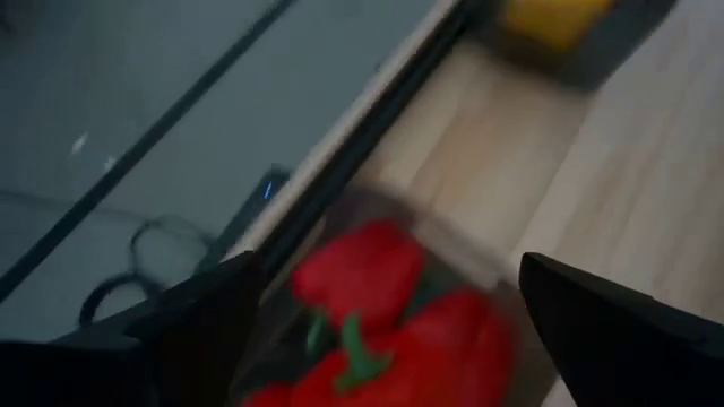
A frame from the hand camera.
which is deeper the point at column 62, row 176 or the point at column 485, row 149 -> the point at column 62, row 176
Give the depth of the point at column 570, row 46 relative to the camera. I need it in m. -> about 0.27 metres
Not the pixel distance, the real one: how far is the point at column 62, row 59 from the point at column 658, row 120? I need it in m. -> about 2.03 metres
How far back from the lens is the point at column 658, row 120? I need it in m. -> about 0.29 metres
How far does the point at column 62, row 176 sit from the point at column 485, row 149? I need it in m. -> about 1.58 metres
